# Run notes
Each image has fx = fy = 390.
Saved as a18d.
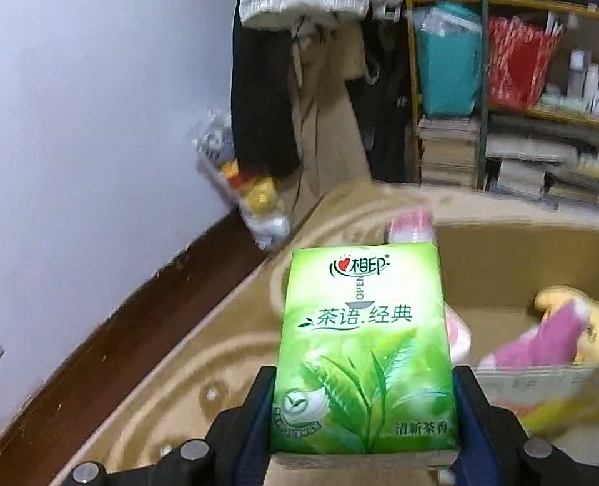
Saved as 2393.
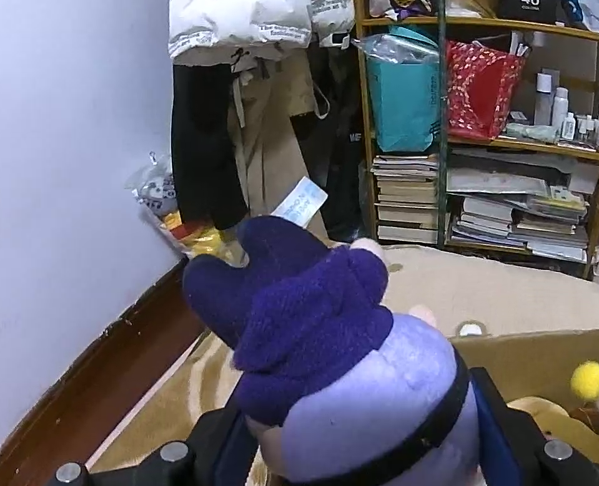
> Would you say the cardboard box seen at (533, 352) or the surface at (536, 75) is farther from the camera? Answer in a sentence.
In this photo, of the cardboard box seen at (533, 352) and the surface at (536, 75), the more distant one is the surface at (536, 75).
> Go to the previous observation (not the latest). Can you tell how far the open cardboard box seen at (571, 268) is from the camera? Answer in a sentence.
The open cardboard box seen at (571, 268) sits 295 mm from the camera.
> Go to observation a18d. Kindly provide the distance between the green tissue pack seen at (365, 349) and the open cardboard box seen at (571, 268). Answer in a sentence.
The Euclidean distance from the green tissue pack seen at (365, 349) to the open cardboard box seen at (571, 268) measures 303 mm.
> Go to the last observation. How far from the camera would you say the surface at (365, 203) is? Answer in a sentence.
The distance from the camera to the surface at (365, 203) is 1149 mm.
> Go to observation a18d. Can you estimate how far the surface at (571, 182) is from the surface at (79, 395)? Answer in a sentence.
A string stretched from the surface at (79, 395) to the surface at (571, 182) would measure 1634 mm.
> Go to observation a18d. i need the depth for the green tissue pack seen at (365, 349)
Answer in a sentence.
The depth of the green tissue pack seen at (365, 349) is 102 mm.
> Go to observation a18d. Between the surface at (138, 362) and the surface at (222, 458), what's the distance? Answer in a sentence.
The direct distance between the surface at (138, 362) and the surface at (222, 458) works out to 1127 mm.
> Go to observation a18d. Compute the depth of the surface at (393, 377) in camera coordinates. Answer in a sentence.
Measured from the camera, the surface at (393, 377) is 96 mm away.
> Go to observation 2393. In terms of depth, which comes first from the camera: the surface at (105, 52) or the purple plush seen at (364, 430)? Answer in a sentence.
Between the surface at (105, 52) and the purple plush seen at (364, 430), the one that comes first in depth is the purple plush seen at (364, 430).
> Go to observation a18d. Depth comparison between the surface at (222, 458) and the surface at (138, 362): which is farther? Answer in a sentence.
Looking at the surface at (222, 458) and the surface at (138, 362), the one further back is the surface at (138, 362).
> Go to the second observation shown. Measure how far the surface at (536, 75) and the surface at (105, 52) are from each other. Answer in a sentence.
Measured in 3D, the distance from the surface at (536, 75) to the surface at (105, 52) is 1186 mm.
